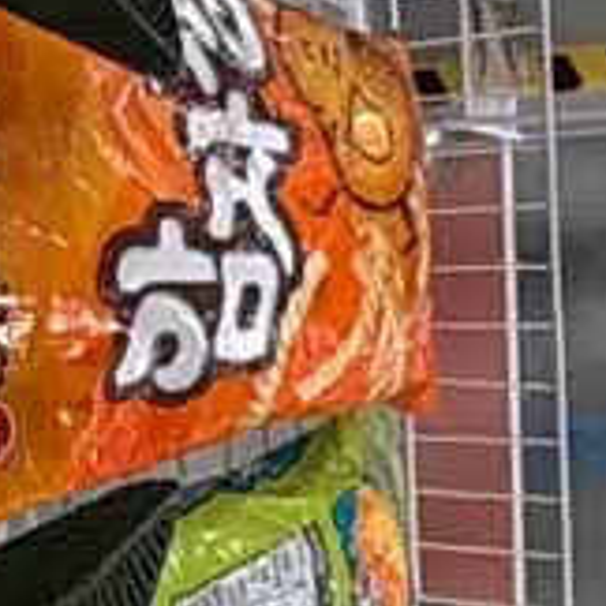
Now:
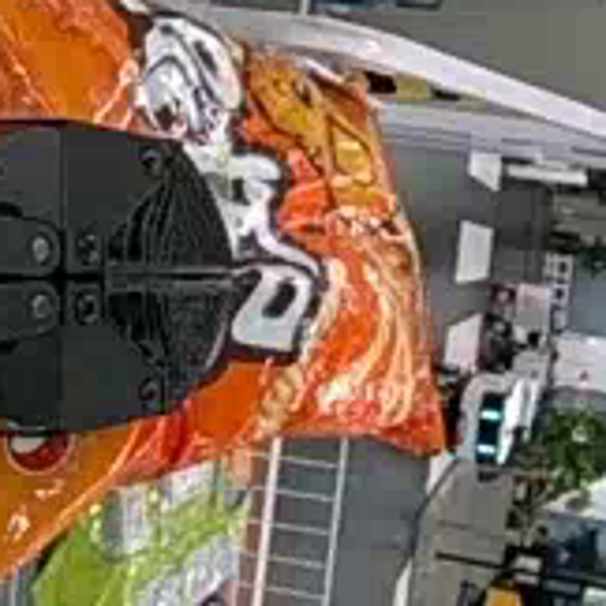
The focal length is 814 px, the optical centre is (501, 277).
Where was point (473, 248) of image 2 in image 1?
out of view
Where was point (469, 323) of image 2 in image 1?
out of view
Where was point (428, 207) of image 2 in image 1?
out of view
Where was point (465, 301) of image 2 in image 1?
out of view
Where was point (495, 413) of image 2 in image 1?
out of view
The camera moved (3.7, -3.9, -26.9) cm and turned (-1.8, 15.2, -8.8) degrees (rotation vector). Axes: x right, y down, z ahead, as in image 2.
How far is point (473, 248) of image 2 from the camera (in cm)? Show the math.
Match in image 1: out of view, so can't triangulate
Depth by eye ≈ 763.0 cm
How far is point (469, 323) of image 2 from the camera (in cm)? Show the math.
Match in image 1: out of view, so can't triangulate
Depth by eye ≈ 753.1 cm
